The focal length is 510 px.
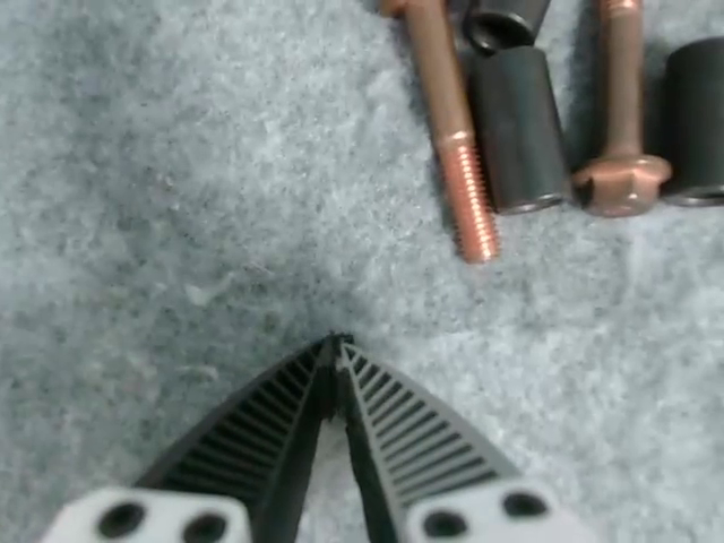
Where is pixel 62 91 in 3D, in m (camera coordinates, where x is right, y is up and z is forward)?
(-0.079, 0.047, 0.134)

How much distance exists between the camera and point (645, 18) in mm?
125

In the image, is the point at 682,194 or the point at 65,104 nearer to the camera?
the point at 682,194

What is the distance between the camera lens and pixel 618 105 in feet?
0.378

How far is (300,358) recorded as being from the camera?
0.116 metres

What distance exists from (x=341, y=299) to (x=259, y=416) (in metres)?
0.036

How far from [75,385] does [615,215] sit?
13.6 cm

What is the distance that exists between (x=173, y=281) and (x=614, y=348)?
10.7cm

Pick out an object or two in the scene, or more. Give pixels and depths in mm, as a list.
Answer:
- black sleeve [515, 129]: 112 mm
- copper bolt [447, 126]: 119 mm
- bare grey worktop [171, 170]: 130 mm

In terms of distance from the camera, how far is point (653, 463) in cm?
11.6

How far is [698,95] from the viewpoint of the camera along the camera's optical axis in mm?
111

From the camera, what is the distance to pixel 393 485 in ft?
0.267

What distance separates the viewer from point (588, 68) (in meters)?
0.125

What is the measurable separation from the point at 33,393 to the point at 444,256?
10.7 centimetres

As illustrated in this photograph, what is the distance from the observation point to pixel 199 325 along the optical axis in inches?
4.92

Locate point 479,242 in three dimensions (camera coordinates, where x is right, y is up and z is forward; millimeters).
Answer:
(27, 7, 118)
